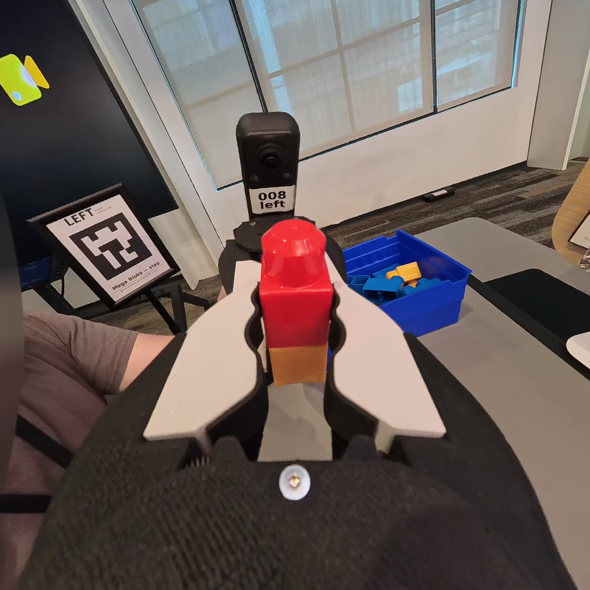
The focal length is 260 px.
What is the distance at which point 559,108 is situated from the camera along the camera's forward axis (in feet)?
7.556

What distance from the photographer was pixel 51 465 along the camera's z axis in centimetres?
31.6

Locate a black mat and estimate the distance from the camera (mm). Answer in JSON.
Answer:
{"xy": [545, 297], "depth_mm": 418}

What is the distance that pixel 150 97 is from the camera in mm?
2238

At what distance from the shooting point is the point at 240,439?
7.3cm

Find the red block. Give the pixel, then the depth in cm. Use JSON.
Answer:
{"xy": [295, 304], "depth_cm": 11.5}

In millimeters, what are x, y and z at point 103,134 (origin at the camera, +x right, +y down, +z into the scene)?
(-814, -682, 1146)

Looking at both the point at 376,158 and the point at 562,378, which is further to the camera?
the point at 376,158

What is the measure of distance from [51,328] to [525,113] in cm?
380.1

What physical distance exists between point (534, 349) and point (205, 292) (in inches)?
100.87

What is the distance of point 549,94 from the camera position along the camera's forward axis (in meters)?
2.349

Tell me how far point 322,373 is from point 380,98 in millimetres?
3065

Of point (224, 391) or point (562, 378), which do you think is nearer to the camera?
point (224, 391)

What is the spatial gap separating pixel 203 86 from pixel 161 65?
336 mm

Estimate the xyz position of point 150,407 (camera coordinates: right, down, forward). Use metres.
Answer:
(-0.037, 0.029, 0.068)

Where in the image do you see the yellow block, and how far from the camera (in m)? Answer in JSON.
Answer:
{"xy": [297, 363], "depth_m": 0.140}

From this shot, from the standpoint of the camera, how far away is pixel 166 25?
2109 millimetres

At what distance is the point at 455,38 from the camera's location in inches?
89.54

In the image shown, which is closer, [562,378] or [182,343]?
[182,343]

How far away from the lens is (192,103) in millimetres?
2360
